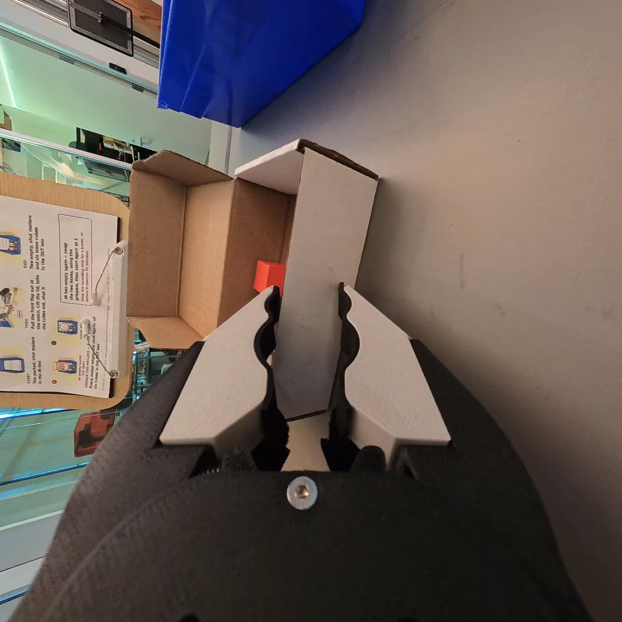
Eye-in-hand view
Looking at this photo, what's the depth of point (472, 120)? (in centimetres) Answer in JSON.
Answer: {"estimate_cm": 10.8}
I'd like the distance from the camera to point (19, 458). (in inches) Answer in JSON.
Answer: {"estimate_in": 131.8}
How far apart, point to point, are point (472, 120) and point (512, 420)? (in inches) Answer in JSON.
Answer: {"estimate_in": 4.7}
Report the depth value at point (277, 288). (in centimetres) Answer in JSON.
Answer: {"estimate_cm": 13.0}
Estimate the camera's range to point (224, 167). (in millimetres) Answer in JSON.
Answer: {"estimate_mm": 450}
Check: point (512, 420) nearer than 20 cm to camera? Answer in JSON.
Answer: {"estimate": true}
